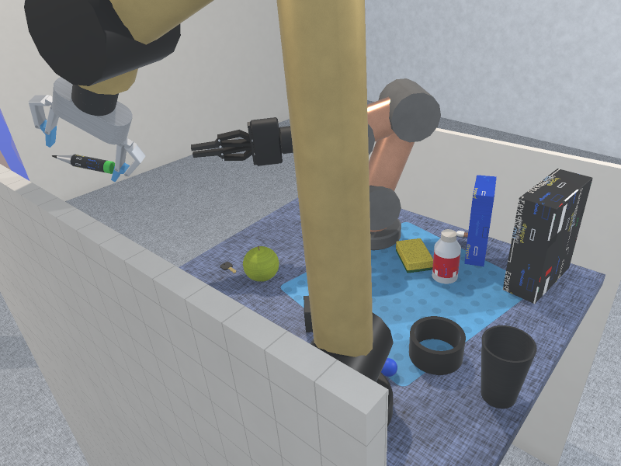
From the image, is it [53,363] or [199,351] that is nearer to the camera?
[199,351]

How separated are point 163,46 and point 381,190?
0.607 m

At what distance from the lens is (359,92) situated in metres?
0.487

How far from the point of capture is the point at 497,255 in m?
1.090

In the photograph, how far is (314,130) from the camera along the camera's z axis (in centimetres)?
49.6

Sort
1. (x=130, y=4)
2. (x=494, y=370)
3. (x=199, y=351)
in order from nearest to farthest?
(x=199, y=351), (x=130, y=4), (x=494, y=370)

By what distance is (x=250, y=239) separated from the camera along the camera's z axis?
1215mm

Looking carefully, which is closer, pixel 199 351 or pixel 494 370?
pixel 199 351

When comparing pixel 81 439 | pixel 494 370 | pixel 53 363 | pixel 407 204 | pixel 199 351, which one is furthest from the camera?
pixel 407 204

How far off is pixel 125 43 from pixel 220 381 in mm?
363

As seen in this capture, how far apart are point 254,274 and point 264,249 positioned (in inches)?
2.23

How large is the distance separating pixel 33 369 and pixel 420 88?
2058 millimetres

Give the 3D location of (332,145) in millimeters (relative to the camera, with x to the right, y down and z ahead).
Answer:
(23, -89, 502)

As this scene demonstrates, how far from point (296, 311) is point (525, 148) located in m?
0.713

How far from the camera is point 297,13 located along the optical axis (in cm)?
44.2

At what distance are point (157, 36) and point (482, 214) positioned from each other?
716 mm

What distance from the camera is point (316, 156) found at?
51.2cm

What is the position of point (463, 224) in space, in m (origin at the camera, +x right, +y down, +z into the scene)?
(0.449, -0.026, 1.439)

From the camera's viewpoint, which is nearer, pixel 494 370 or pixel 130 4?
pixel 130 4

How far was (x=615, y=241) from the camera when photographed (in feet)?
3.854

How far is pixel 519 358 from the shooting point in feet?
2.466

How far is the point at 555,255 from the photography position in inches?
36.65

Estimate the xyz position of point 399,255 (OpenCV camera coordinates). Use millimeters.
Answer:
(200, 51, 1105)
